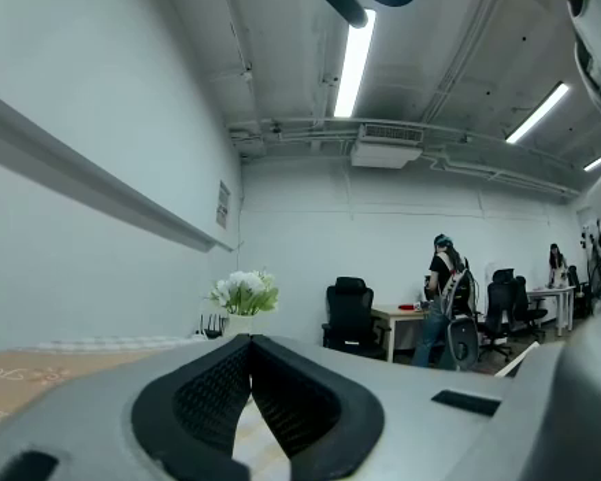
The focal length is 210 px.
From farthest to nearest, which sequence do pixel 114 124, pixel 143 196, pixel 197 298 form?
pixel 197 298
pixel 143 196
pixel 114 124

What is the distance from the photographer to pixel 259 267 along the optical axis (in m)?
2.806

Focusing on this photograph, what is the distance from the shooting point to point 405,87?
1.995m

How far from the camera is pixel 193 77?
135.6cm

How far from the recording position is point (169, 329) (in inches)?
54.27

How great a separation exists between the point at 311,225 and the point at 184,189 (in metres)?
1.916

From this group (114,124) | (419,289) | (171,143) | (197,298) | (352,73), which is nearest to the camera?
(114,124)

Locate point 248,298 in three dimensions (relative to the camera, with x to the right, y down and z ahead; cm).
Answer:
(-10.3, 11.9, 40.5)

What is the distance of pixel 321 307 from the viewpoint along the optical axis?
278.6cm

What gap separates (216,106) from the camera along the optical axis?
6.317 feet

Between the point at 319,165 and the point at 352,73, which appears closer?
the point at 352,73

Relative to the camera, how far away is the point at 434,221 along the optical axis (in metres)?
3.152

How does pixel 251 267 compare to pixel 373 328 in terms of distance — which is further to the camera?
pixel 251 267

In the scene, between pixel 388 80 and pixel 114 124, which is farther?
pixel 388 80

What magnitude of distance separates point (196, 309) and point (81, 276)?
1.358 m

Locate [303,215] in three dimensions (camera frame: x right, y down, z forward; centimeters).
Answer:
(4.4, -35.6, 300.2)

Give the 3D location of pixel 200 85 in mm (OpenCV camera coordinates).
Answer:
(-864, -1481, 1503)

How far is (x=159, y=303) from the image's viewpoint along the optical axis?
127.1 cm

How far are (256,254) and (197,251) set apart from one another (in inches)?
40.57

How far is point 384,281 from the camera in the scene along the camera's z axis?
2.924 meters

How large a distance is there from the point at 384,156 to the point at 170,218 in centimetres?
281.3

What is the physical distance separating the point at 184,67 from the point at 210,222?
4.728 feet

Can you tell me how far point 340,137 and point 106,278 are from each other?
9.825ft
